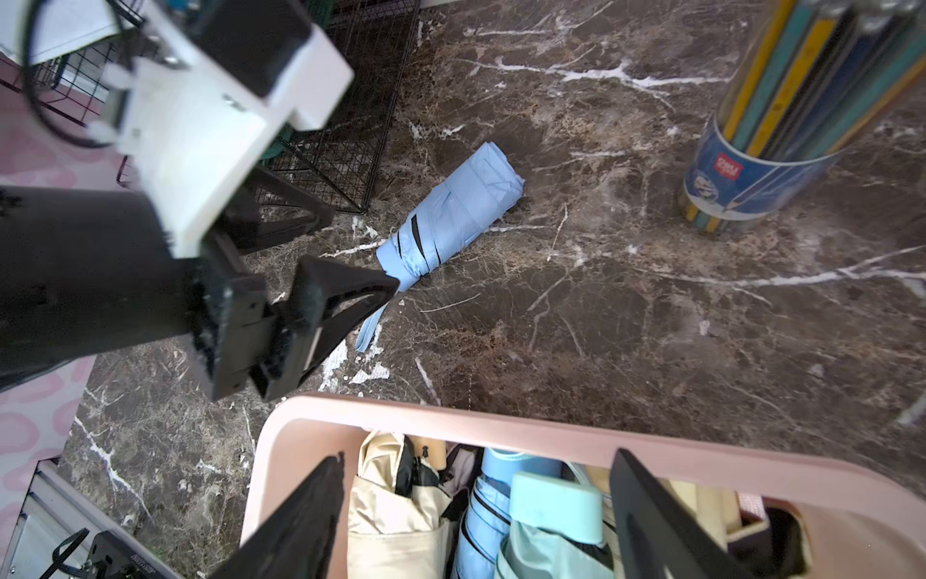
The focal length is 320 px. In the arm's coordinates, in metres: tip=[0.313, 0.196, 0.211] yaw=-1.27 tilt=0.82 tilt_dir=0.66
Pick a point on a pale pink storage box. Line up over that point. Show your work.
Pale pink storage box: pixel (501, 427)
Spot straight below the gripper: (514, 451)
Offset right in the image: about -0.005 m
Offset up in the image: about 0.010 m
Image right, in the arm's axes = (cos(yaw), sin(yaw)) = (cos(-1.27), sin(-1.27)) = (0.296, -0.955)
Image up, in the arm's axes = (-sin(yaw), cos(yaw)) = (0.955, 0.296)
Move = offset right * image right + offset up * image up = -0.005 * (0.296, -0.955) + 0.010 * (0.955, 0.296) = (0.008, 0.008) m
New position = tip + move = (0.313, 0.196) + (0.008, 0.008) = (0.321, 0.204) m
Length of the move = sqrt(0.008^2 + 0.008^2) = 0.011 m
Lined up to begin with (within 0.02 m)? 0.011 < 0.02, so yes
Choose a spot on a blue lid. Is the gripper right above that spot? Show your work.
Blue lid: pixel (751, 165)
Spot straight below the gripper: (514, 451)
Offset right in the image: about 0.129 m
Offset up in the image: about 0.138 m
Image right, in the arm's axes = (cos(yaw), sin(yaw)) = (cos(-1.27), sin(-1.27)) = (0.296, -0.955)
Image up, in the arm's axes = (-sin(yaw), cos(yaw)) = (0.955, 0.296)
Move = offset right * image right + offset up * image up = 0.129 * (0.296, -0.955) + 0.138 * (0.955, 0.296) = (0.170, -0.082) m
New position = tip + move = (0.313, 0.196) + (0.170, -0.082) = (0.483, 0.114) m
Length of the move = sqrt(0.170^2 + (-0.082)^2) = 0.189 m
Lined up (within 0.02 m)? 0.189 >= 0.02, so no
